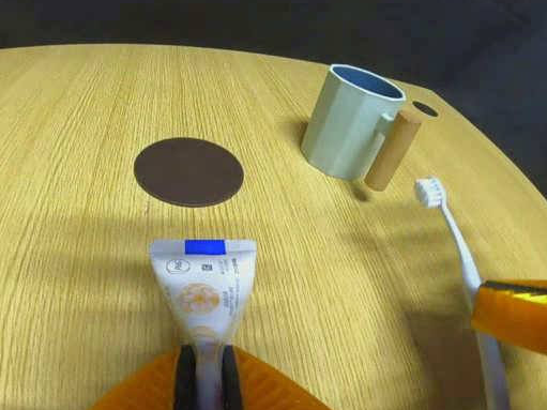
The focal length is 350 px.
Operator: How far away from the viewer does the spot at pixel (293, 367) sit in inches? Number only.
Robot: 7.4
Operator: I want to know how far the spot at pixel (33, 210) is from the camera. In inches, please. Number only.
Robot: 8.4
Operator: Camera distance of the spot at pixel (419, 155) in inches? Number only.
Robot: 17.6
Operator: What depth would a depth sensor at the camera report for the spot at pixel (312, 0) in inches? Number only.
Robot: 20.4
Operator: What distance is there between the spot at pixel (228, 18) and the spot at pixel (419, 155) in inches? Number only.
Robot: 16.1
